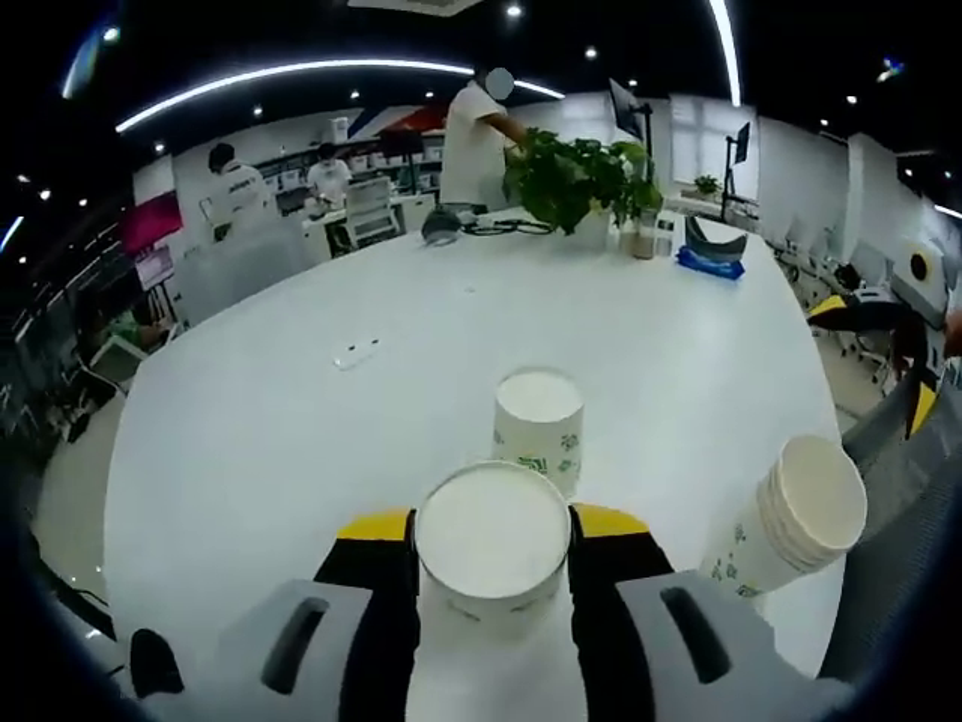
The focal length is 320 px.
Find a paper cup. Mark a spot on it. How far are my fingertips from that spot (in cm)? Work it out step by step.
Where the fingertips would meet: at (481, 482), depth ≈ 12.4 cm
Paper cup: at (538, 409), depth ≈ 17.4 cm
Forward = object depth − fingertip depth = 17.4 − 12.4 = 5.0 cm
Right of the fingertips ≈ 3.1 cm
Down from the fingertips ≈ -2.2 cm
Distance = √(forward² + right² + down²) = √(5.0² + 3.1² + (-2.2)²) = 6.3 cm
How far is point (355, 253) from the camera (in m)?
0.91
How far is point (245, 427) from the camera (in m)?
0.28
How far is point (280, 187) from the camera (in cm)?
347.7
